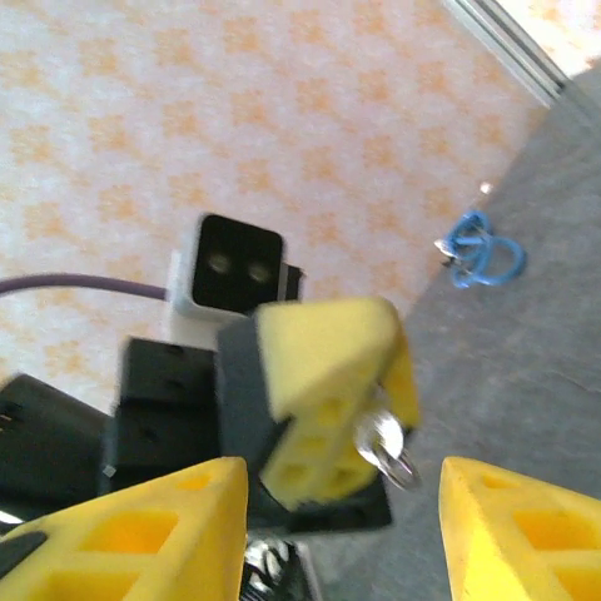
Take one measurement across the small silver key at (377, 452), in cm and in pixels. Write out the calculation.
Actual span: about 1.2 cm
Edges: (363, 457), (404, 445)
Apparent span = sqrt((404 - 363)^2 + (457 - 445)^2) = 43 px
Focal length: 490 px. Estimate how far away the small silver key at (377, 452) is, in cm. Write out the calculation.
Distance from the camera = focal length * actual span / apparent span = 490 * 1.2 / 43 = 13.7 cm
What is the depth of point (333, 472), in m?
0.14
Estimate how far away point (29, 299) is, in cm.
63.8
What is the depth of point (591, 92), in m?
0.63
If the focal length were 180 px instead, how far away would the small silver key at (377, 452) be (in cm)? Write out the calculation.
Distance from the camera = focal length * actual span / apparent span = 180 * 1.2 / 43 = 5.0 cm
